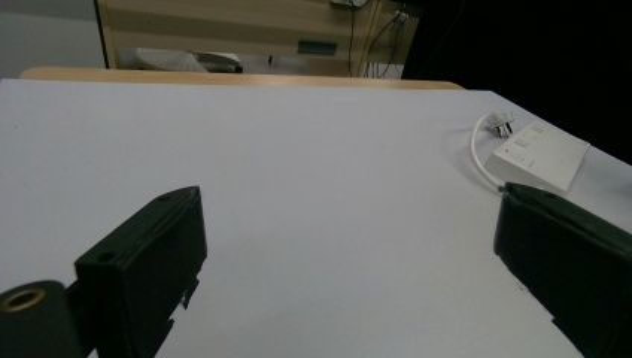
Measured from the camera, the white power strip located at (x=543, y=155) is 16.1 inches away.
